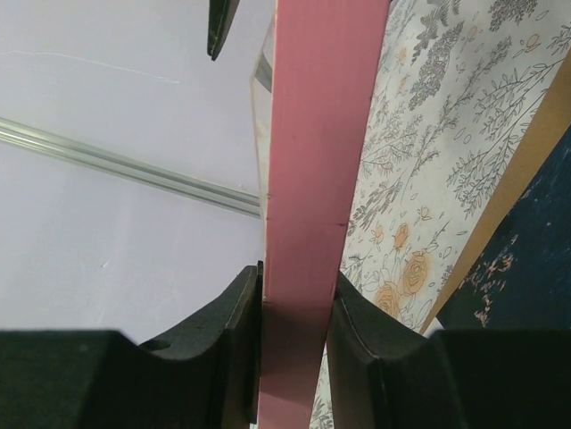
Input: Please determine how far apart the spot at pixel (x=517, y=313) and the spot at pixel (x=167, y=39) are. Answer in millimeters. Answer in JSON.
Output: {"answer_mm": 536}
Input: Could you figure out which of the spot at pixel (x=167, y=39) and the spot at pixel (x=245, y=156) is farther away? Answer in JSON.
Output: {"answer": "spot at pixel (x=245, y=156)"}
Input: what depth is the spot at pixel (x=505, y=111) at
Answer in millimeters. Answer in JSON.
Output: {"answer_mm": 212}
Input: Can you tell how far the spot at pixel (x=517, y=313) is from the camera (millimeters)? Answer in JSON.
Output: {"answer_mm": 159}
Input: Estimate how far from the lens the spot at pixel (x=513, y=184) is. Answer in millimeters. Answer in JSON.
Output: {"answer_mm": 183}
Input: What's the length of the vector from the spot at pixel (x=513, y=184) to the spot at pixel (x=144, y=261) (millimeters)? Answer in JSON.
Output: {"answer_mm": 619}
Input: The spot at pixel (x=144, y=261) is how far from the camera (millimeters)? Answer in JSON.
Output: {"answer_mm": 679}
